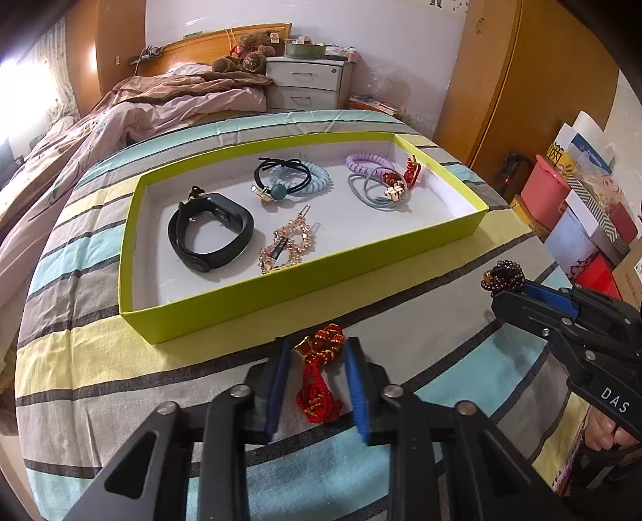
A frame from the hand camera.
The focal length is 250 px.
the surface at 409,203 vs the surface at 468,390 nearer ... The surface at 468,390
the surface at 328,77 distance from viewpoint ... 88.2 cm
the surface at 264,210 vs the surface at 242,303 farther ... The surface at 264,210
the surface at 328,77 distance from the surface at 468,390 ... 129.3 cm
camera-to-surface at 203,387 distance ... 10.8 cm
